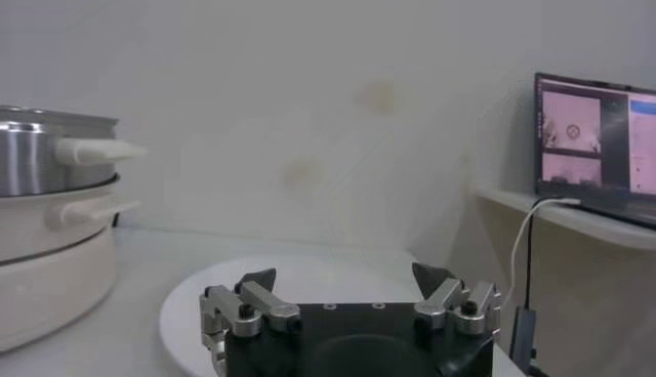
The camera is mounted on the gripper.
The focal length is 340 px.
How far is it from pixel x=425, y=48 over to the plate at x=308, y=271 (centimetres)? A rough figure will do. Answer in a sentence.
The Euclidean distance from pixel x=425, y=48 to the plate at x=308, y=271 measures 51 cm.
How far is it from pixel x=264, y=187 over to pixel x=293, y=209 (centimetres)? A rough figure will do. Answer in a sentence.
The Euclidean distance from pixel x=264, y=187 to pixel x=293, y=209 measures 7 cm.
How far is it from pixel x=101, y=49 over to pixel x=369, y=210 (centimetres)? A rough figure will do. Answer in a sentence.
The Euclidean distance from pixel x=101, y=49 to pixel x=369, y=210 measures 62 cm.
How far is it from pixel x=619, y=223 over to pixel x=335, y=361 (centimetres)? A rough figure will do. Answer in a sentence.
The Euclidean distance from pixel x=619, y=223 to pixel x=335, y=361 measures 53 cm.
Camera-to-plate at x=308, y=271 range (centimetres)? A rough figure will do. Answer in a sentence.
Looking through the camera, the plate at x=308, y=271 is about 54 cm away.
